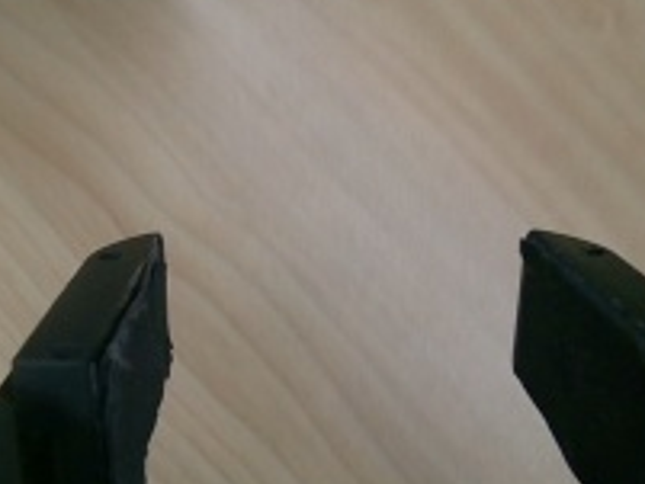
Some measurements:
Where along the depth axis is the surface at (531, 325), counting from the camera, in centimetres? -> Looks like 9.7 centimetres.
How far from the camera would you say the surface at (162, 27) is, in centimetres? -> Close to 24.0 centimetres.
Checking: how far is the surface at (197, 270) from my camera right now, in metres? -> Approximately 0.220 metres.
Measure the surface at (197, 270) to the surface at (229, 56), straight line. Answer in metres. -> That's roughly 0.078 metres.
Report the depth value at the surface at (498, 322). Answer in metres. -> Somewhere near 0.234 metres.
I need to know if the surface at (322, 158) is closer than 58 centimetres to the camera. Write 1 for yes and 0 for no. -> 1
